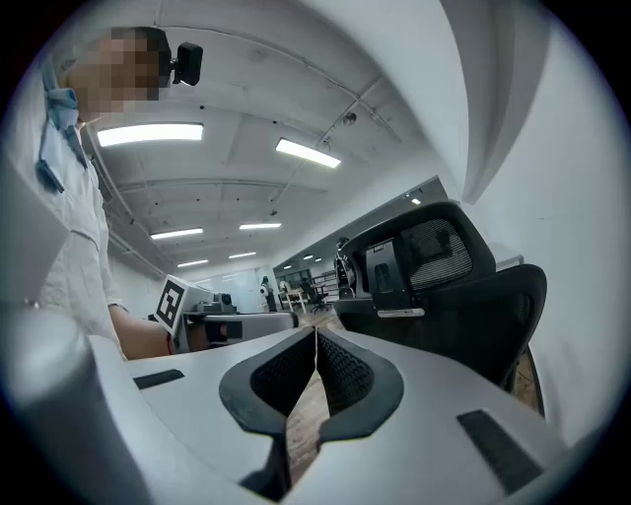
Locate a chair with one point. x=445, y=287
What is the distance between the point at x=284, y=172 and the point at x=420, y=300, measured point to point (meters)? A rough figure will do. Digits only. 3.8
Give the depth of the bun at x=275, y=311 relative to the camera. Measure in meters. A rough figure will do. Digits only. Not in the image
